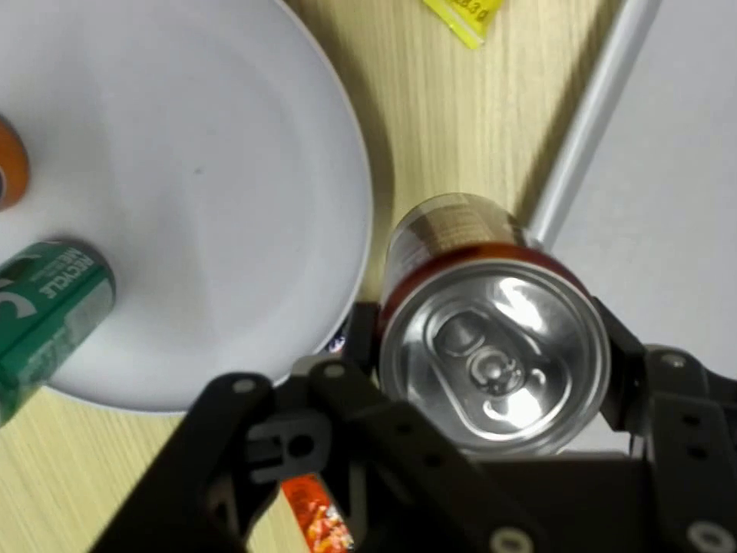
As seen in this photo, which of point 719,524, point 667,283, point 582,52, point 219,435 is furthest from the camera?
point 667,283

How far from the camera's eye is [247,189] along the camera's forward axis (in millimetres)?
295

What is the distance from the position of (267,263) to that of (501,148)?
0.457 feet

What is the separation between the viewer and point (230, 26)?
26.1 centimetres

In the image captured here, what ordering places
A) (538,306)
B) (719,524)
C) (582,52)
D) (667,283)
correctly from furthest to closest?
(667,283) > (582,52) > (538,306) > (719,524)

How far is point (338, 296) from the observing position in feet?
1.010

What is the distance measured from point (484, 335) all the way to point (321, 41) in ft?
0.613

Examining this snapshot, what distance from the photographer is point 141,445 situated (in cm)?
37.7

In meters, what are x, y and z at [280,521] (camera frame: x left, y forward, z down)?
(0.062, 0.397, 0.172)

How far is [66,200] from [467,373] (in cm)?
25.8

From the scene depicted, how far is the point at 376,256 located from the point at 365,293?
0.023 m

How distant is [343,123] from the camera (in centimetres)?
26.9

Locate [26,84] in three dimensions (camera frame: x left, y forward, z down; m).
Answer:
(0.171, 0.279, -0.096)

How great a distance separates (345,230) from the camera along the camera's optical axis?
29.5 centimetres

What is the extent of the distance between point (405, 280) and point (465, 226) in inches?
1.01

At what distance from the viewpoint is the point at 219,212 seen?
0.301 metres

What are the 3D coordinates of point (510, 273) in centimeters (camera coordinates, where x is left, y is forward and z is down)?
(-3.4, 13.5, -0.1)

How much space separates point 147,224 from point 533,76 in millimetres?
215

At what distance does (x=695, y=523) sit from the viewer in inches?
2.79

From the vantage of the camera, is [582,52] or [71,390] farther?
[71,390]

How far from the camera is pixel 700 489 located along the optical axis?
77 mm

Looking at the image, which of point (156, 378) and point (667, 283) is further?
point (156, 378)

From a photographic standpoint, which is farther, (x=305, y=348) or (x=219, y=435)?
(x=305, y=348)
